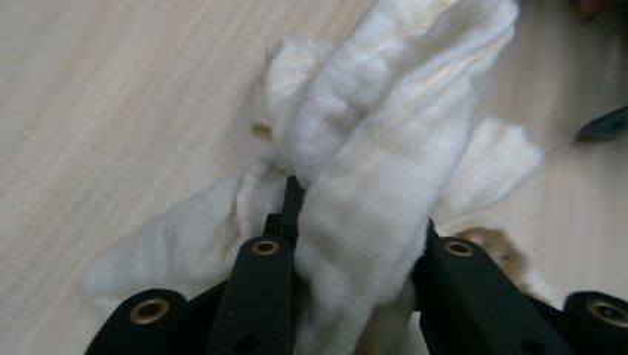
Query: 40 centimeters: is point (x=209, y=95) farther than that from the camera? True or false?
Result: false
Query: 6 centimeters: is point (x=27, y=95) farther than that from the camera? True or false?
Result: true
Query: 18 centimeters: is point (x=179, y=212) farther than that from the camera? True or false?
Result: false
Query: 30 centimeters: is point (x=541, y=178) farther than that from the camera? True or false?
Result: false
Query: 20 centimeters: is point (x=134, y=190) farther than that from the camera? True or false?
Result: false
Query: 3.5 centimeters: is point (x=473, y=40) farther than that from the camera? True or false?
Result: true
